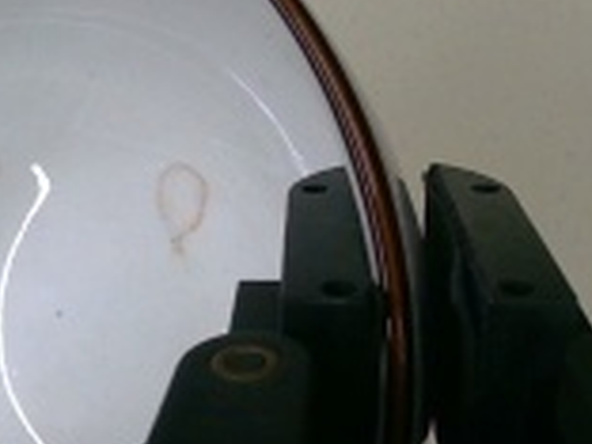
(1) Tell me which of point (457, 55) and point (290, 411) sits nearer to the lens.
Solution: Point (290, 411)
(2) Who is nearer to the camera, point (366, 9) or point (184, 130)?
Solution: Point (184, 130)
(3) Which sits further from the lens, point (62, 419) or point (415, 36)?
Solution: Point (415, 36)
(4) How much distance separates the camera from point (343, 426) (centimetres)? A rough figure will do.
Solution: 8cm
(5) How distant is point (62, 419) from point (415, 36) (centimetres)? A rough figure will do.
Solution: 13cm
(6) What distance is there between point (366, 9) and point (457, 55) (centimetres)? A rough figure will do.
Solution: 3cm
